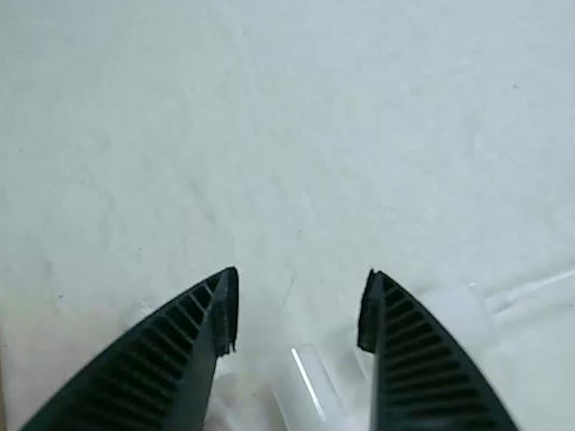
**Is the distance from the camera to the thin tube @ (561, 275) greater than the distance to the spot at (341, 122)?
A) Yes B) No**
B) No

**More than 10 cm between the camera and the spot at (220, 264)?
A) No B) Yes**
B) Yes

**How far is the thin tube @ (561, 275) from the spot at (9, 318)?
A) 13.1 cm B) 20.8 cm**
B) 20.8 cm

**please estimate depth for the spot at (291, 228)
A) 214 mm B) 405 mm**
A) 214 mm

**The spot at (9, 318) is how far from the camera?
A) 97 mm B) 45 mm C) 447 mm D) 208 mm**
D) 208 mm

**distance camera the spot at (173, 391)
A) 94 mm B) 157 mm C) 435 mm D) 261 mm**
A) 94 mm

